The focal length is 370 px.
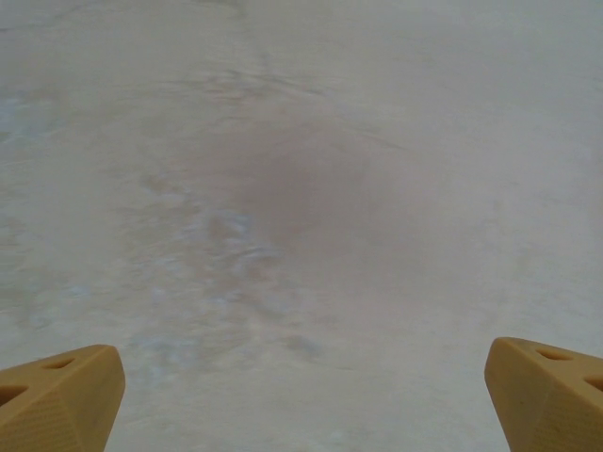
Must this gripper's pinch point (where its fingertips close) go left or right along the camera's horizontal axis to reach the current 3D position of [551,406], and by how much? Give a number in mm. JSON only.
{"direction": "right", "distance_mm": 49}

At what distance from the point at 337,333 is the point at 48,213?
18.2 centimetres

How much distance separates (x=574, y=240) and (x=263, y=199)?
0.609ft

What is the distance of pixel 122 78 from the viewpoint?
24.3 cm

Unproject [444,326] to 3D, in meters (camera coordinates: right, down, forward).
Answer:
(0.080, 0.056, 0.200)

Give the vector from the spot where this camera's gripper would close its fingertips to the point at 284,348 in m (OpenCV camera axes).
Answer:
(-0.008, 0.032, 0.102)

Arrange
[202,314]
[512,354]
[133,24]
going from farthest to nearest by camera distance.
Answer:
[133,24]
[202,314]
[512,354]

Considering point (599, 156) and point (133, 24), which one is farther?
point (133, 24)

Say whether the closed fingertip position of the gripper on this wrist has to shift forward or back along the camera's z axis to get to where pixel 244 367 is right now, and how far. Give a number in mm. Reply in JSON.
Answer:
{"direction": "forward", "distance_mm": 99}

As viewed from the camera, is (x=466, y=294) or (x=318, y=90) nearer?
(x=466, y=294)

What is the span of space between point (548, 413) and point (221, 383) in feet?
0.51

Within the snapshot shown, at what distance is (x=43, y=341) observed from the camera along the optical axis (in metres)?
0.20

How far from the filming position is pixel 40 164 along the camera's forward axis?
224mm

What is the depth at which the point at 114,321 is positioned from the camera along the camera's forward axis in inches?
7.81

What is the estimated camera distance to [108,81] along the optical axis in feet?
0.79

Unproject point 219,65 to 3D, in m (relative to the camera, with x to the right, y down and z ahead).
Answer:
(-0.053, -0.107, 0.246)

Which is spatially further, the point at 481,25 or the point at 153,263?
the point at 481,25

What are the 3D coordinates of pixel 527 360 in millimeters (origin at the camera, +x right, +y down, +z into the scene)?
(49, 29, 78)

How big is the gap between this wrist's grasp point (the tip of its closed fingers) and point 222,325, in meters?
0.11

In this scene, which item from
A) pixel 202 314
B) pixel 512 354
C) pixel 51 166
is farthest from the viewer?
pixel 51 166

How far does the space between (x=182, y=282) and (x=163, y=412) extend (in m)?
0.07

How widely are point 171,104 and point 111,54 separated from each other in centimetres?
6.0

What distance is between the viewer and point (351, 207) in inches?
8.60

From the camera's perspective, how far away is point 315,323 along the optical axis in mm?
199

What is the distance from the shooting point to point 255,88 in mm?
241

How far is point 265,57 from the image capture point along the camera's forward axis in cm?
24.9

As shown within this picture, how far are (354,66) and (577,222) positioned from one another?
169 mm
